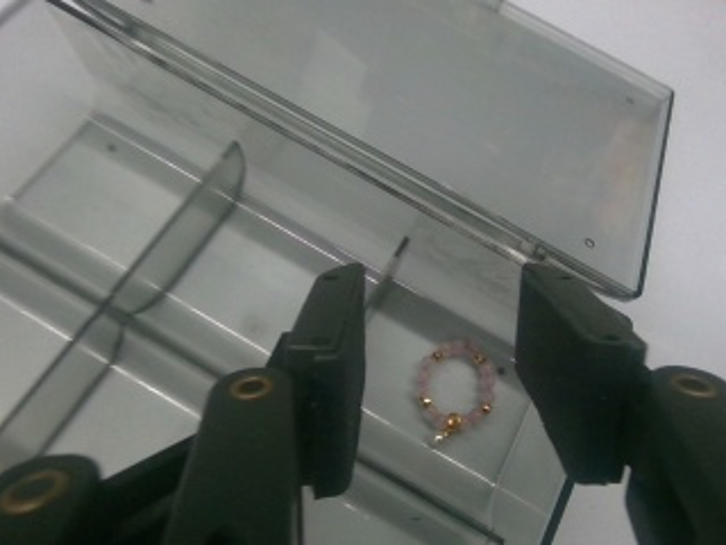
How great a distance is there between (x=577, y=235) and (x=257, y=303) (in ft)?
0.370

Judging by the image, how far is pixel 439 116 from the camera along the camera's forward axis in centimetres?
18.4

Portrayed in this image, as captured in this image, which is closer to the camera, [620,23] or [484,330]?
[484,330]

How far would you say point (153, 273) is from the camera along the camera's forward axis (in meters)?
0.145

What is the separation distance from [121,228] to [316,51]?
9.8cm

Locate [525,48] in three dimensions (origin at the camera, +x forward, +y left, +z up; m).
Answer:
(0.199, -0.067, 0.092)

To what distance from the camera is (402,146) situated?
17.9 cm

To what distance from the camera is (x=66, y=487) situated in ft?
0.165

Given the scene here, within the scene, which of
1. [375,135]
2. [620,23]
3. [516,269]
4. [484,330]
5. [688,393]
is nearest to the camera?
[688,393]

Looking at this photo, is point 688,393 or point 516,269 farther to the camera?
point 516,269

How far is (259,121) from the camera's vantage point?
0.437 ft

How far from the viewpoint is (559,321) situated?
77 mm

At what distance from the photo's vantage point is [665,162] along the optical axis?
0.190 meters

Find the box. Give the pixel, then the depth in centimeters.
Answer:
[139,282], 14.1 centimeters

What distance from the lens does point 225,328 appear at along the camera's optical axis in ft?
0.508

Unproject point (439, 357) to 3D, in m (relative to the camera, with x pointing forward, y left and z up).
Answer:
(0.156, -0.024, -0.027)

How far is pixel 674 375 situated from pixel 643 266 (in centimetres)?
12.0

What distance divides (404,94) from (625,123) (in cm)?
8.9
